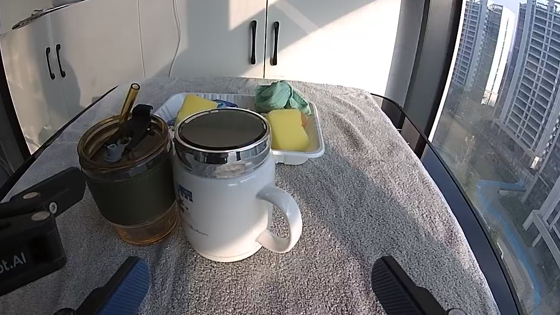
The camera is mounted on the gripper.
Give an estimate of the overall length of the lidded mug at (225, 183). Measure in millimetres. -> It's 138 millimetres long.
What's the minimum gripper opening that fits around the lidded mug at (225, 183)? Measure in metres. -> Roughly 0.08 metres.
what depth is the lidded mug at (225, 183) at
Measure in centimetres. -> Roughly 19 centimetres.
